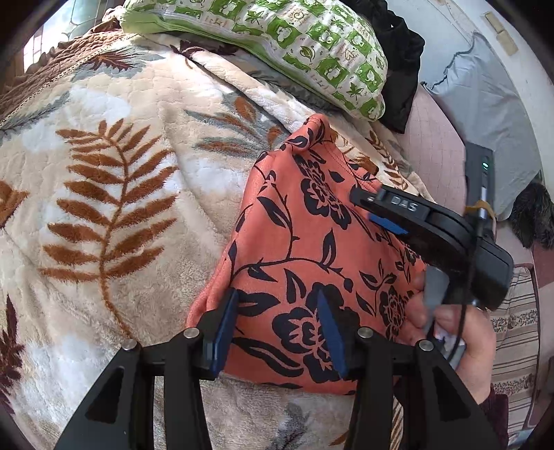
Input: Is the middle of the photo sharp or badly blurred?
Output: Fairly sharp
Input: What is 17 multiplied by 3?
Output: 51
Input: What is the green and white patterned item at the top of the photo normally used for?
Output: Resting your head on
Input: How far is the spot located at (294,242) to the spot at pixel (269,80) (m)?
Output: It comes to 0.269 m.
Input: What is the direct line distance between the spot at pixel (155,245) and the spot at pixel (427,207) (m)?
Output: I'd say 0.180 m.
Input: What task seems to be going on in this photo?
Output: Folding or handling fabric
